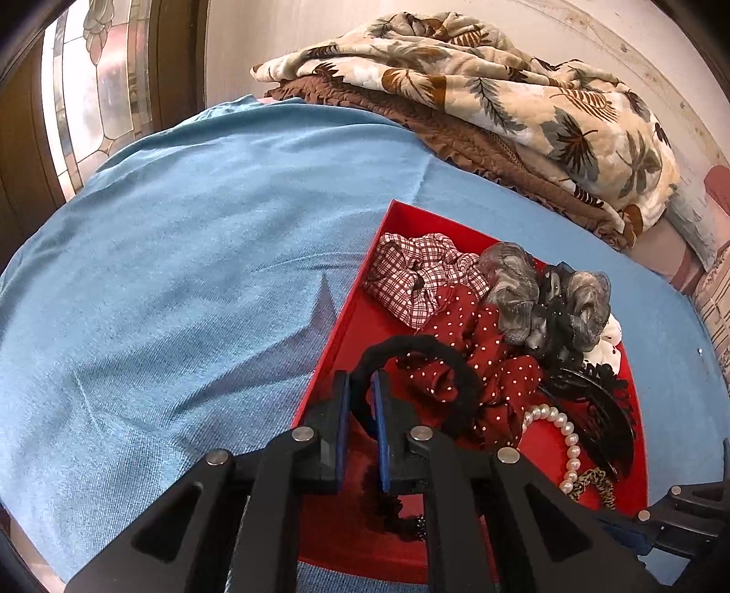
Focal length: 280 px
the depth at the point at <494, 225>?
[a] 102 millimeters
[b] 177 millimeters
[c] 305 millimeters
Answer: [c] 305 millimeters
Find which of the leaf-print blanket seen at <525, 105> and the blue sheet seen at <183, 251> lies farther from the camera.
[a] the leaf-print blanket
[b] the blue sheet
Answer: [a] the leaf-print blanket
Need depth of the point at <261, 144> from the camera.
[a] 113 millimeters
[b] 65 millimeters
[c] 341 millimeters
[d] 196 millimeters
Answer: [c] 341 millimeters
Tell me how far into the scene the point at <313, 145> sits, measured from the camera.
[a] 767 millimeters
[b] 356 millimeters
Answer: [b] 356 millimeters
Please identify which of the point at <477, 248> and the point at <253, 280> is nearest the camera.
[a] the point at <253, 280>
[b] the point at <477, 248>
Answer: [a] the point at <253, 280>
